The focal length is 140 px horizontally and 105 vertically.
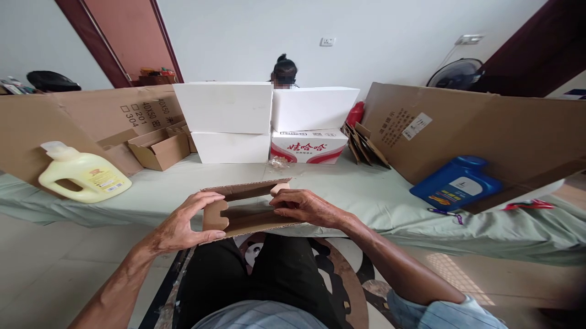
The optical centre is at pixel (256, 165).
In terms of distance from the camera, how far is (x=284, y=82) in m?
1.123

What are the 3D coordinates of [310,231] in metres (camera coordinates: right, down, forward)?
(0.178, 0.292, 0.480)

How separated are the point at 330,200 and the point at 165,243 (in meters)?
0.531

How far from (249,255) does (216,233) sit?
0.722 metres

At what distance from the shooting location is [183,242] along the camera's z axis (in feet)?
0.754

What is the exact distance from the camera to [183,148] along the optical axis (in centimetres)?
78.4

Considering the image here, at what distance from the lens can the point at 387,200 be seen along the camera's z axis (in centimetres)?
54.9

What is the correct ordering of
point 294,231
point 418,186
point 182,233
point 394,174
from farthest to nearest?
point 394,174
point 418,186
point 294,231
point 182,233

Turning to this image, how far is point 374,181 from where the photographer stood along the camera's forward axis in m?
0.643

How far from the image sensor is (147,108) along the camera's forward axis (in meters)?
0.666

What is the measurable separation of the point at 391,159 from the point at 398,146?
91mm

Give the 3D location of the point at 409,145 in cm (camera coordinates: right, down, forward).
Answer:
(67.2, -11.8, 63.3)

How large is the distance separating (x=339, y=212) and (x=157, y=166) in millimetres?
751

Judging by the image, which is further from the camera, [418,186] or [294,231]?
[418,186]

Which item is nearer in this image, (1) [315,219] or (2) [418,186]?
(1) [315,219]

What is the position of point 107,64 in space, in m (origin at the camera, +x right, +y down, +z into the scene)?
(-1.566, -1.398, 1.511)

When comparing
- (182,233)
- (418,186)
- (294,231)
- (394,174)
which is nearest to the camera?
(182,233)

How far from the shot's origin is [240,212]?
18.61 inches

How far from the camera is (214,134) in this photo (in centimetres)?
63.7

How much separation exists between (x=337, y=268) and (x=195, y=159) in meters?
1.059

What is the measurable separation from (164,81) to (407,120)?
18.328 ft

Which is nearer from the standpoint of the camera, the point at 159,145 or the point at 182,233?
the point at 182,233

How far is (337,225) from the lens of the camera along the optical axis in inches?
9.75
